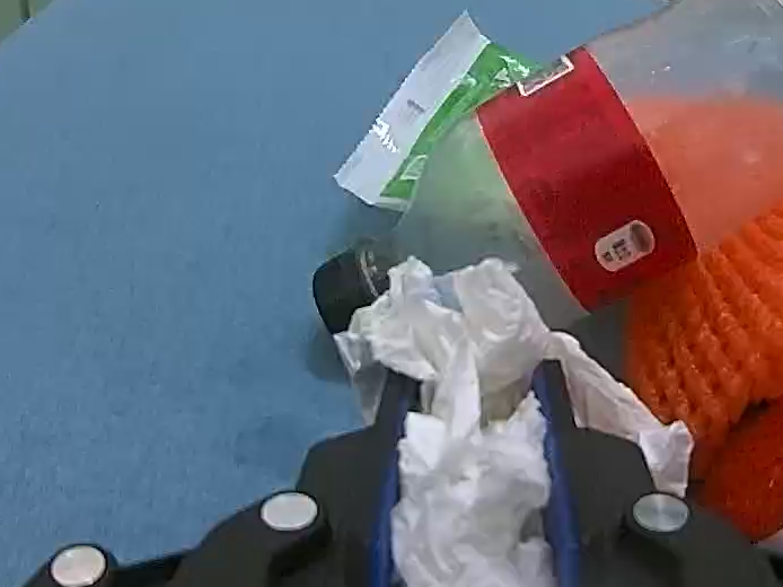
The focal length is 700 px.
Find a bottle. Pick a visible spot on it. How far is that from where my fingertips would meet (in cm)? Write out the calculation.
Where the fingertips would meet: at (472, 399), depth ≈ 13.1 cm
Bottle: at (636, 150), depth ≈ 14.8 cm
Ahead = object depth - fingertip depth = 14.8 - 13.1 = 1.7 cm
Right of the fingertips ≈ 3.6 cm
Down from the fingertips ≈ -4.9 cm
Total distance = sqrt(ahead^2 + right^2 + down^2) = sqrt(1.7^2 + 3.6^2 + (-4.9)^2) = 6.3 cm
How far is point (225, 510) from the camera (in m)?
0.15
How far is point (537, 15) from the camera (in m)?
0.43
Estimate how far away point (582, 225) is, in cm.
15.2
